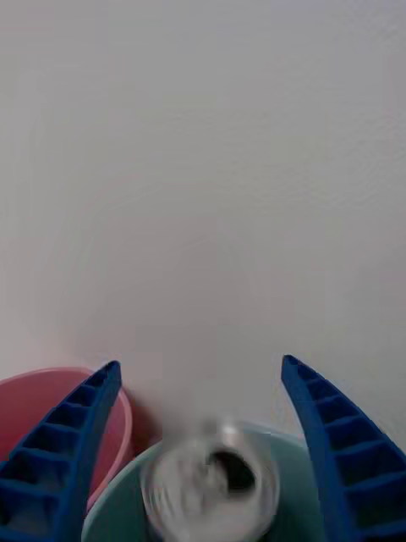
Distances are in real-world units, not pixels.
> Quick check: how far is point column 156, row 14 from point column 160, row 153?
They're about 6.4 cm apart.
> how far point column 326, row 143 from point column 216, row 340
13.4 cm
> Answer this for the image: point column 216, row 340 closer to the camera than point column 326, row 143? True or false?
False.
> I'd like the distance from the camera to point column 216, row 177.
Approximately 17.8 cm.
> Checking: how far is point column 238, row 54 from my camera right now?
The camera is 15.0 cm from point column 238, row 54.
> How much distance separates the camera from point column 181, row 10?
Point column 181, row 10 sits about 15.3 cm away.
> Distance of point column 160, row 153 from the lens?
18.7 cm, roughly.
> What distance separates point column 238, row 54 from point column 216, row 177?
About 5.7 cm.
